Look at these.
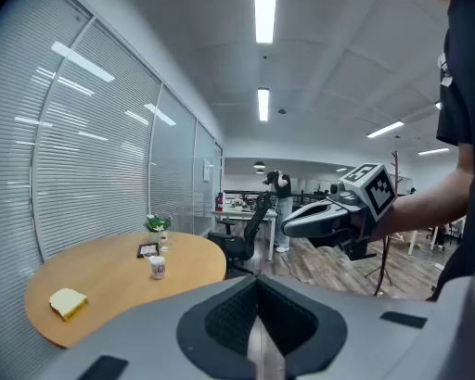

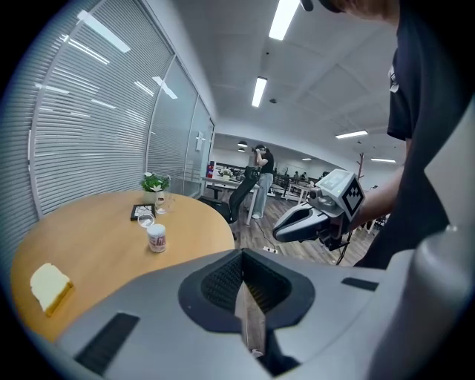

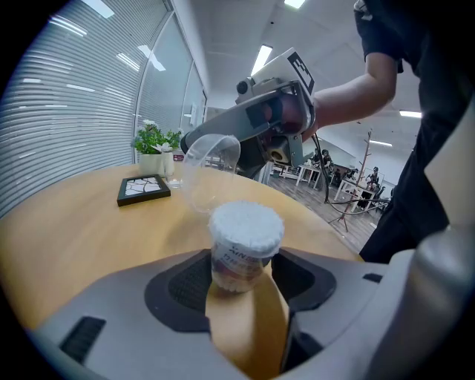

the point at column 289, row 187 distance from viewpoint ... 3.17 m
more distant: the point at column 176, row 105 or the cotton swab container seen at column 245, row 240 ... the point at column 176, row 105
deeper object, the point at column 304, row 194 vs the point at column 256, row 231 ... the point at column 304, row 194
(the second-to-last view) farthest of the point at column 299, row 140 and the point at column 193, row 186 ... the point at column 299, row 140
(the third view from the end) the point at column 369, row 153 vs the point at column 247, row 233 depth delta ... 1.84 m
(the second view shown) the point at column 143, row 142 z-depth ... 0.96 m
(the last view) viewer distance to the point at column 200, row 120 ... 2.81 m
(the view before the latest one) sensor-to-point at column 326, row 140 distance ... 3.56 m
